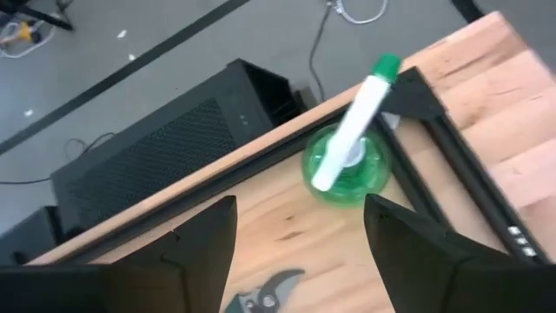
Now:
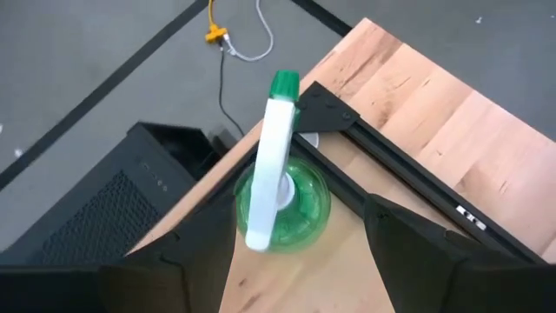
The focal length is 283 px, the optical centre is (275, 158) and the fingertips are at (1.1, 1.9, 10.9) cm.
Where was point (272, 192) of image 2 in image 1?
[345, 150]
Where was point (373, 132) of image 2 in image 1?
[453, 131]
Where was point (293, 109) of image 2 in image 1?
[387, 90]
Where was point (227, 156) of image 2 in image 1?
[307, 113]
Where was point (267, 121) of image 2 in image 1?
[361, 92]
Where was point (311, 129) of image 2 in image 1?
[395, 111]
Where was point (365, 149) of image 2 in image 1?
[439, 144]
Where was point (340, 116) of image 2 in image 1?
[426, 106]
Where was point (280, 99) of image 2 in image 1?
[379, 78]
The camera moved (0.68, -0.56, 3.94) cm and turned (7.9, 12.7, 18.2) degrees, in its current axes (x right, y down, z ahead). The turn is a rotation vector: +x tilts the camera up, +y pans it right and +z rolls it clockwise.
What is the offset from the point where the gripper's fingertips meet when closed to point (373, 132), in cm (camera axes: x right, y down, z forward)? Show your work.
In image 1: (453, 131)
Lens distortion: small
With the camera's turn undone = (453, 131) rotated by (-7.9, -12.7, -18.2) degrees = (365, 131)
Disparity in x = 365 - 373 = -8 px, too small to triangulate
Depth ≈ 28.1 cm
Right of the camera ≈ 9.9 cm
Down from the camera ≈ -2.6 cm
Offset = (right, down, depth) - fingertips = (9.9, -2.6, 28.1) - (1.1, 1.9, 10.9) = (8.8, -4.5, 17.2) cm
Between the fingers? no
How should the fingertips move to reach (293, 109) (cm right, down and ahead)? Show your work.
In image 1: (387, 90)
Lens distortion: small
With the camera's turn undone = (387, 90) rotated by (-7.9, -12.7, -18.2) degrees = (300, 113)
Disparity in x = 300 - 293 = 7 px, too small to triangulate
Depth ≈ 14.3 cm
Right of the camera = (x - centre x) × depth / focal length = (293 - 275) × 14.3 / 283 = 0.9 cm
Down from the camera = (y - centre y) × depth / focal length = (109 - 158) × 14.3 / 283 = -2.5 cm
Offset = (right, down, depth) - fingertips = (0.9, -2.5, 14.3) - (1.1, 1.9, 10.9) = (-0.2, -4.4, 3.4) cm
Between the fingers? no
